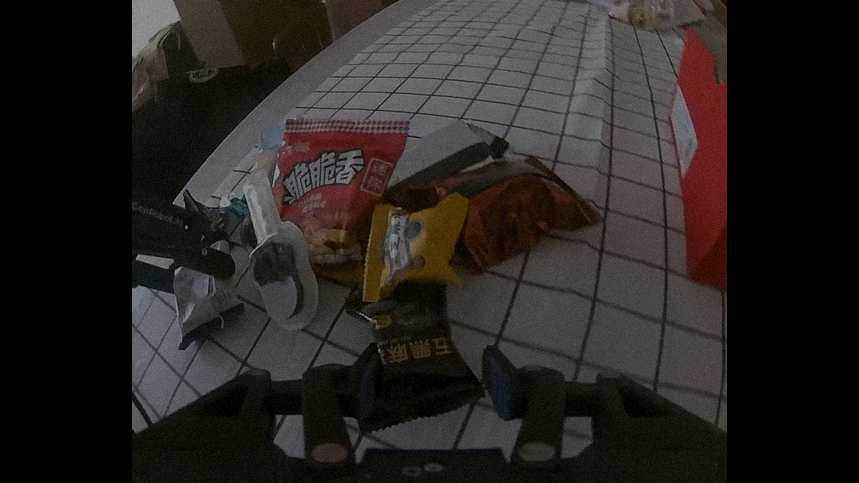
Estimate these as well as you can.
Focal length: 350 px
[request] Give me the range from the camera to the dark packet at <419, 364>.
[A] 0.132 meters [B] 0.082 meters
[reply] A
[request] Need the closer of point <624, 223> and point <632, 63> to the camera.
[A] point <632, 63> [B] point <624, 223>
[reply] B
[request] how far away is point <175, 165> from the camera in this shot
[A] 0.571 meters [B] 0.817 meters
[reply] A
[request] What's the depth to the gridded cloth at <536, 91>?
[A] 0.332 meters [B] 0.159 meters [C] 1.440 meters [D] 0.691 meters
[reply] A
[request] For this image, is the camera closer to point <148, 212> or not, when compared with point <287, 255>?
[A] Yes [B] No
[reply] A
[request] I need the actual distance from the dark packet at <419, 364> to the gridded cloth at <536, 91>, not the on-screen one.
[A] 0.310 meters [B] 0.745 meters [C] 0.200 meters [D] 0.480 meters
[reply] A
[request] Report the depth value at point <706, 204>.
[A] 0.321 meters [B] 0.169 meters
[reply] B
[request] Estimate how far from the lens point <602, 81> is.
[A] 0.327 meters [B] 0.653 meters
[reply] A
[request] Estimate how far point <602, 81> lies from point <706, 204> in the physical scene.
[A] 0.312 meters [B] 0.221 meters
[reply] B
